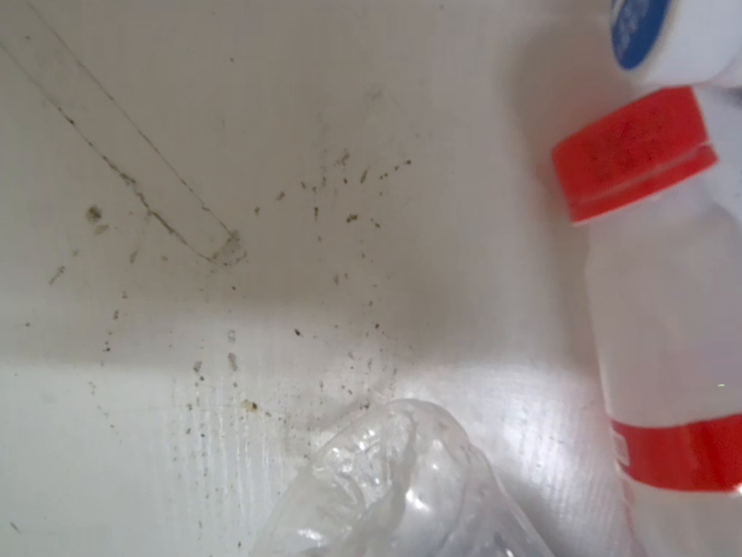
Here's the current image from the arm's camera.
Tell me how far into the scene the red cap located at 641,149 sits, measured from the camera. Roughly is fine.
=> 9 cm.
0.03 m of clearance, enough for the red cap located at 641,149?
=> Yes.
